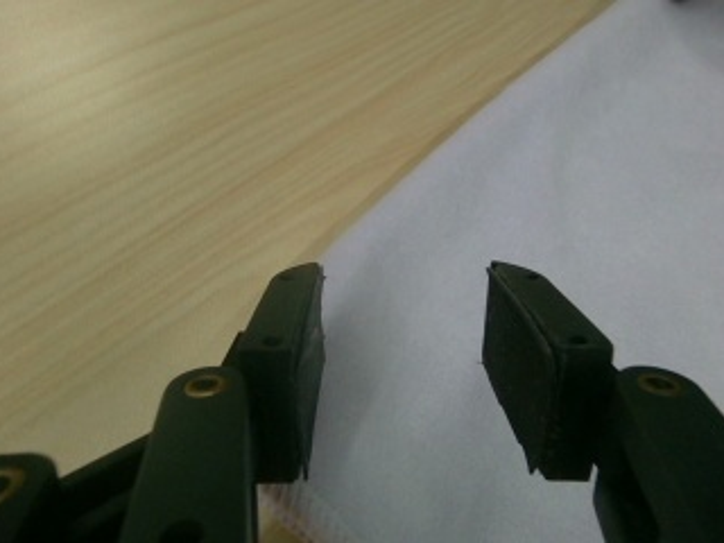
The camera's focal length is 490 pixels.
how far away is pixel (118, 489) from the camera in this shot
Report lengths in centimeters.
Approximately 6.6 cm

Estimate the distance that separates pixel (467, 290) and pixel (118, 489). Report lengths in centimeters.
Approximately 12.8 cm

Depth of pixel (548, 503) minus depth of pixel (250, 399), in centimeters?
Approximately 6.5 cm

what depth is pixel (417, 433) at
Report lengths in centimeters.
Approximately 14.3 cm

Is pixel (446, 494) or pixel (446, 164) the nearer one?
Pixel (446, 494)

the depth at pixel (467, 290), in centimeters?
Approximately 17.1 cm

